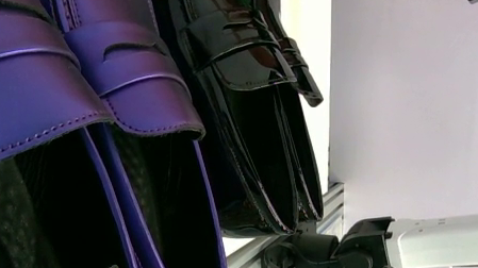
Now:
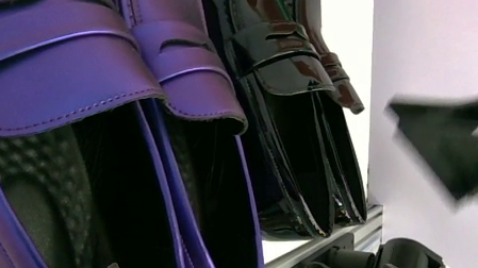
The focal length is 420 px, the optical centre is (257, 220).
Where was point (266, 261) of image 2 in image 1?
[229, 254]
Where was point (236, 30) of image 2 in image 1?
[191, 19]
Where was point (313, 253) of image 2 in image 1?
[276, 239]
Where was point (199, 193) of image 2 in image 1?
[156, 198]
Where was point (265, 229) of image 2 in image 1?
[227, 227]
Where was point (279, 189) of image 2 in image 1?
[241, 188]
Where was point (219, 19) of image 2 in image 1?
[171, 7]
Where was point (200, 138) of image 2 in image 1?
[155, 141]
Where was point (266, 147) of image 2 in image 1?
[226, 146]
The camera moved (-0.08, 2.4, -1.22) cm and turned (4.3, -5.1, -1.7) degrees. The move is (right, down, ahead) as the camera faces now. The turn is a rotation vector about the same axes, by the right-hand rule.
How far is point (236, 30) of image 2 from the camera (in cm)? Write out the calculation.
In image 1: (191, 19)
Lens distortion: small
Without the rotation = (191, 19) rotated by (-4.3, 5.1, 1.7) degrees = (236, 57)
Parallax in y = 57 - 30 = 27 px
Pixels from centre = 57 - 220 = -163 px
Depth = (focal length * move down - pixels from centre * move ahead) / parallax = (420 * 2.4 - (-163) * (-1.22)) / 27 = (1008 - 198.86) / 27 = 809.14 / 27 = 30.0 cm
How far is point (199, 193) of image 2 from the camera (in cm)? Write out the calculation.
In image 1: (156, 198)
Lens distortion: small
Without the rotation = (156, 198) rotated by (-4.3, 5.1, 1.7) degrees = (195, 227)
Parallax in y = 227 - 193 = 34 px
Pixels from centre = 227 - 220 = 7 px
Depth = (focal length * move down - pixels from centre * move ahead) / parallax = (420 * 2.4 - 7 * (-1.22)) / 34 = (1008 - (-8.54)) / 34 = 1016.54 / 34 = 29.9 cm
